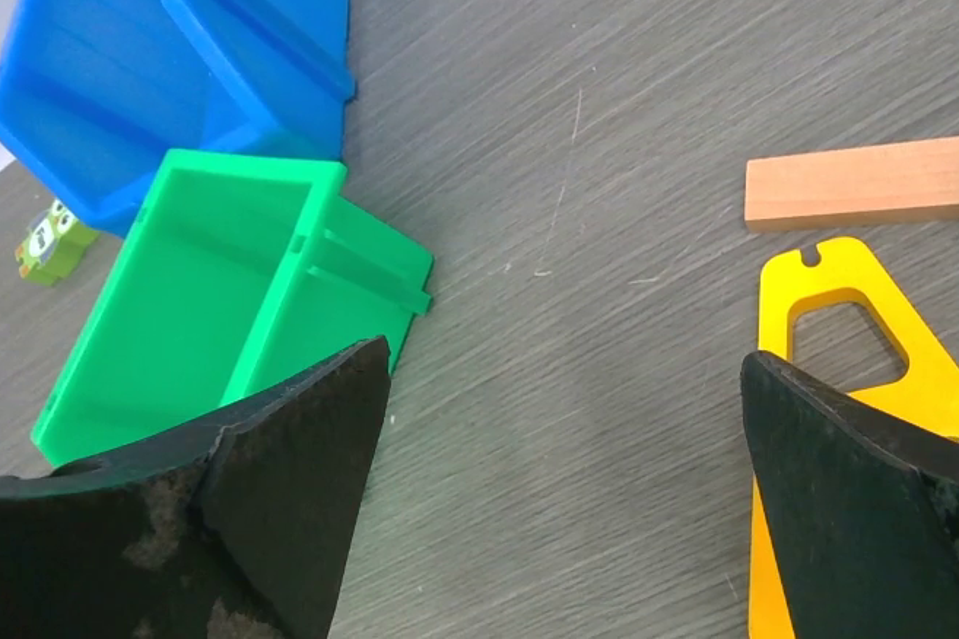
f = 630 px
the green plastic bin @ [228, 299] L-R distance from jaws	left 175mm
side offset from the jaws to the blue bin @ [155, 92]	left 264mm
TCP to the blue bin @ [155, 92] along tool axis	267mm
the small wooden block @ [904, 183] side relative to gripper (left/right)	right
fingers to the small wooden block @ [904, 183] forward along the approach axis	81mm
